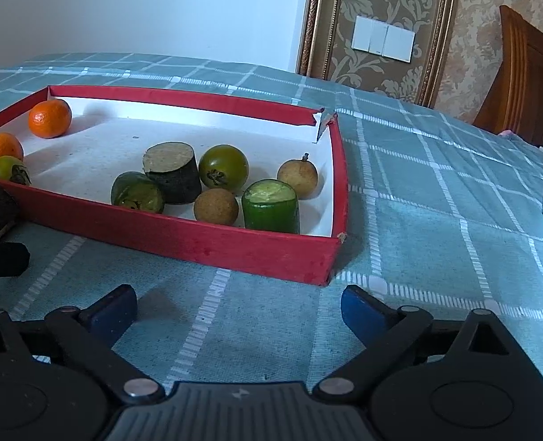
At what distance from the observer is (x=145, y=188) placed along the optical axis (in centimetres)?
18.4

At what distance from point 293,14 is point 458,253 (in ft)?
2.527

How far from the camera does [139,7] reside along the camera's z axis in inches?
27.17

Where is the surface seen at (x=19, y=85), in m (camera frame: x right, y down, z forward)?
(-0.404, -0.219, 0.393)

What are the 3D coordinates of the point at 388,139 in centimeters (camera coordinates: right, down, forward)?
(14.5, -9.8, 38.2)

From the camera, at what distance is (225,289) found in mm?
169

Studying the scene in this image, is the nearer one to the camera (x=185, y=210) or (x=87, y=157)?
(x=185, y=210)

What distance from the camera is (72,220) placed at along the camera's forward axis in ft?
0.542

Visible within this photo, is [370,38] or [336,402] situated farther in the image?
[370,38]

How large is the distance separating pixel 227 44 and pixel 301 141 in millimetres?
622

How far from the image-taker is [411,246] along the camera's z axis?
223 mm

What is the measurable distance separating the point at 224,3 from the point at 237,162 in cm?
72.1

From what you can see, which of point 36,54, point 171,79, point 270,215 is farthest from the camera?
point 36,54

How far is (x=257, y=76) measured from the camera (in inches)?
20.19

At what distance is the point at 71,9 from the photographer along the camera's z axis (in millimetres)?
651

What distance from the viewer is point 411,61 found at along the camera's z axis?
30.11 inches

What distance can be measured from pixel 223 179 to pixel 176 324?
0.335 feet

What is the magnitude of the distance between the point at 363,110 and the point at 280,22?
47.5cm

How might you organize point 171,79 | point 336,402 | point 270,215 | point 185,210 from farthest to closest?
point 171,79 → point 185,210 → point 270,215 → point 336,402

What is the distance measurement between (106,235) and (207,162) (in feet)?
0.267

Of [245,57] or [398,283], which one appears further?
[245,57]

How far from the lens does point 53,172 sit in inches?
8.65

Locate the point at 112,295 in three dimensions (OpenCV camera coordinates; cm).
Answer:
(-5.7, 2.8, 10.9)
